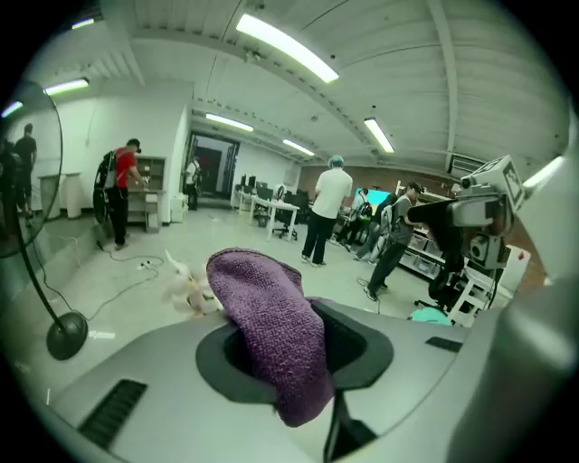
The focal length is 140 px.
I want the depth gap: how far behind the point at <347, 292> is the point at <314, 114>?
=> Approx. 0.81m.
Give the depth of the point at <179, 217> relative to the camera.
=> Approx. 2.44m.
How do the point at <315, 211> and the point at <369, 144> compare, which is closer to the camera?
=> The point at <315, 211>.
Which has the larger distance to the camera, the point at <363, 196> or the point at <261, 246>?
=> The point at <363, 196>.
